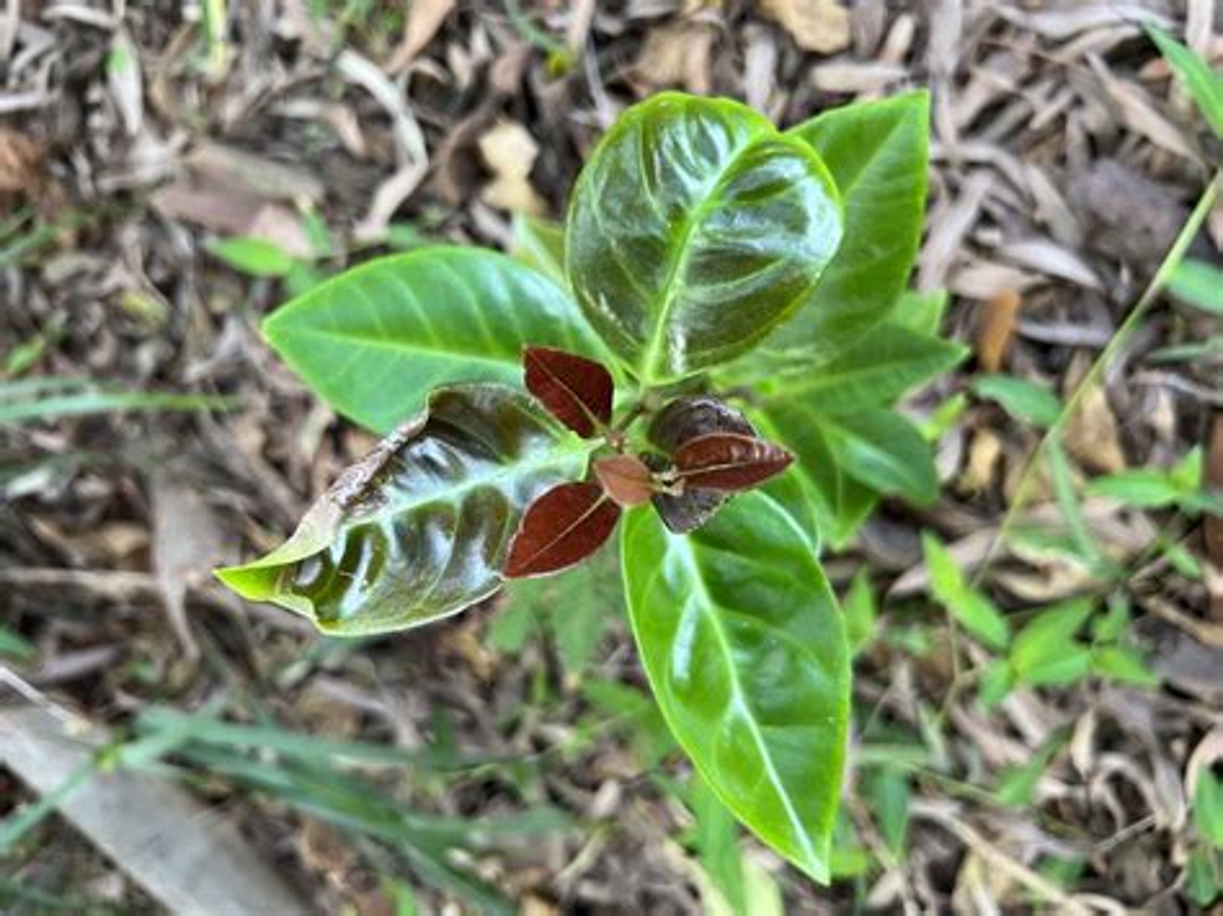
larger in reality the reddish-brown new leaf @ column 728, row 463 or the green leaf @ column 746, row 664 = green leaf
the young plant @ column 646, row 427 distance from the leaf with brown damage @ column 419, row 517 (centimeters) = 8.1
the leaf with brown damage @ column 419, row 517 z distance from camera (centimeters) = 48.8
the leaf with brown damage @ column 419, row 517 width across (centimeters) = 4.4
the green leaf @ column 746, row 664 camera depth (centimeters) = 52.4
